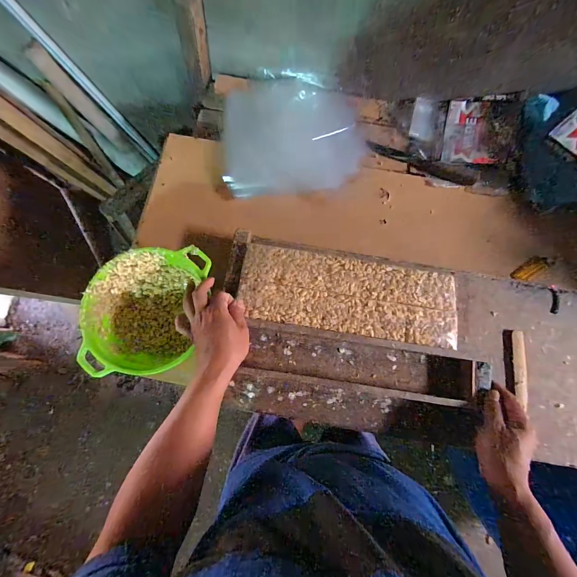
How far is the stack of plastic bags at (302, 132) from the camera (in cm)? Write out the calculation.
Opposite edges: (221, 140), (364, 140)
Real size ≈ 33.1 cm
Size in pixels = 364 − 221 = 143 px
Focal length ≈ 280 px
Depth = focal length × real size / size in pixels = 280 × 33.1 / 143 = 64.8 cm
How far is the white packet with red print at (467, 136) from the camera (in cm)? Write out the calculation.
Opposite edges: (466, 100), (466, 163)
Real size ≈ 13.8 cm
Size in pixels = 163 − 100 = 63 px
Depth = focal length × real size / size in pixels = 280 × 13.8 / 63 = 61.3 cm
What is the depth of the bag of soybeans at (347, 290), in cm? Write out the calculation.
Opposite edges: (240, 278), (456, 311)
Real size ≈ 38.3 cm
Size in pixels = √((456 − 240)² + (311 − 278)²) = 219 px
Depth = focal length × real size / size in pixels = 280 × 38.3 / 219 = 49.0 cm
